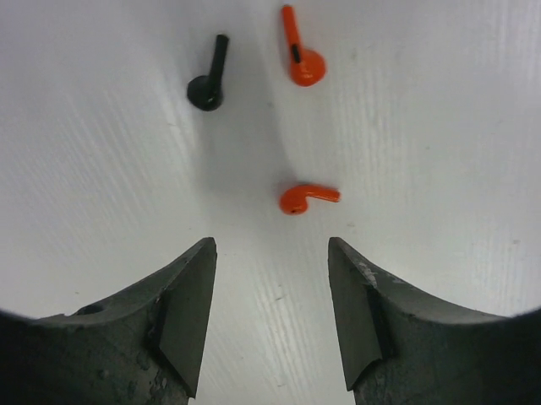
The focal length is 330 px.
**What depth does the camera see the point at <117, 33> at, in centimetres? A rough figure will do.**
about 14 centimeters

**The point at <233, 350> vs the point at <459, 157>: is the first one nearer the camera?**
no

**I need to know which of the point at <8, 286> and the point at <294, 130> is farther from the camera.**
the point at <8, 286>

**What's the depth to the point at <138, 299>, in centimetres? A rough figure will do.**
about 8 centimeters

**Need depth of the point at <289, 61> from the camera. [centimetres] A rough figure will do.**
about 15 centimeters

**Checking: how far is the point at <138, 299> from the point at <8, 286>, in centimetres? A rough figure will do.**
about 18 centimeters

